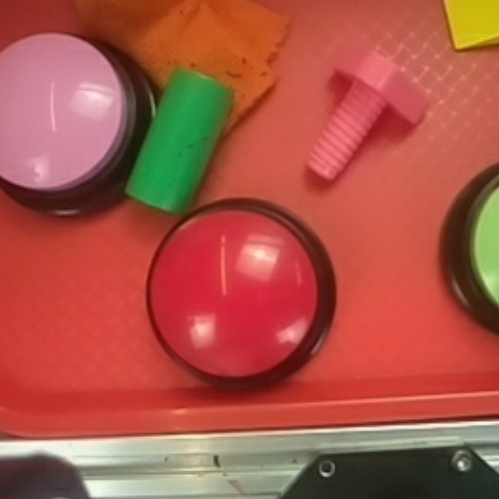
Q: Hey, quick question: would the green cylinder at (180, 138) be too wide for the gripper if the fingers open to 0.6 inches? Write 1 for yes and 0 for no.
A: 1
Q: left or right: which way does the green cylinder at (180, 138) go to reach the hot-pink toy bolt at (363, 108)?
A: right
Q: Which side is the green cylinder at (180, 138) on compared to the pink button at (53, 112) in the image, right or left?
A: right
Q: In this photo, which way must the red tray at (337, 392) travel vertically to reach the pink button at (53, 112): up or down?
A: up
Q: Given that the red tray at (337, 392) won't move, must the green cylinder at (180, 138) go left or right to reach it?
A: right
